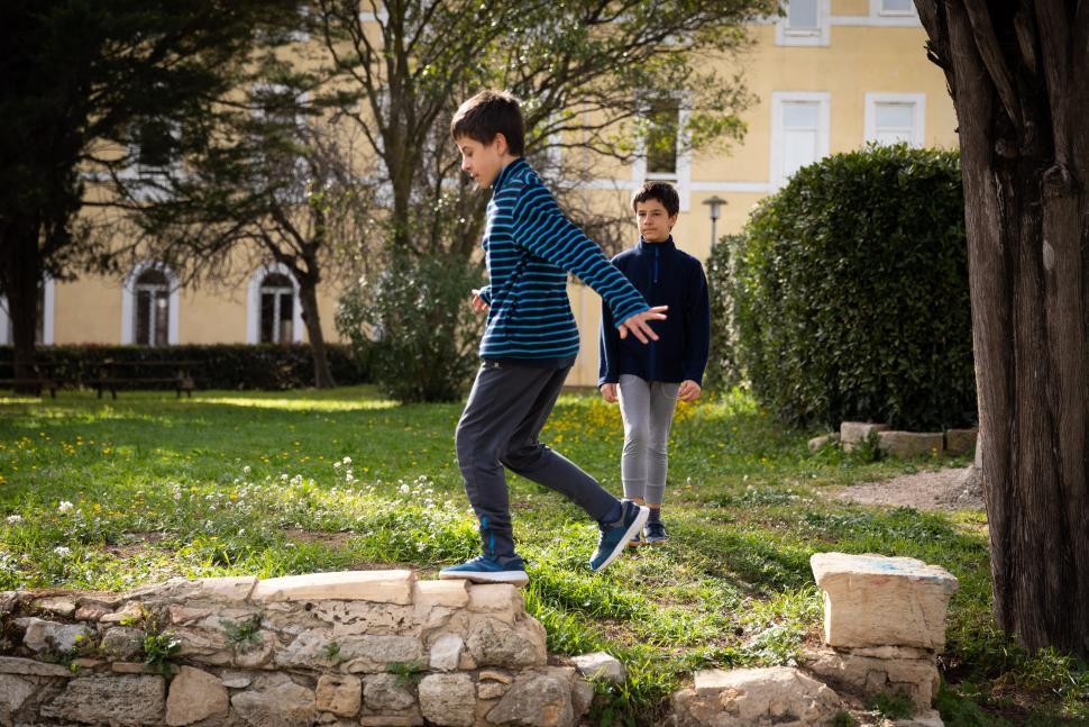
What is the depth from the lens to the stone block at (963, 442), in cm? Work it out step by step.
Edge pixels: (945, 441), (976, 441)
Real span across the line of sight ≈ 26.9 cm
Span in pixels = 976 − 945 = 31 px
Focal length ≈ 1090 px
Depth = focal length × real span / span in pixels = 1090 × 26.9 / 31 = 945.8 cm
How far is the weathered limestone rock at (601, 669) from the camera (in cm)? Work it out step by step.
Edge pixels: (570, 661), (624, 668)
Real span across the line of sight ≈ 20.2 cm
Span in pixels = √((624 − 570)² + (668 − 661)²) = 54 px
Depth = focal length × real span / span in pixels = 1090 × 20.2 / 54 = 407.7 cm
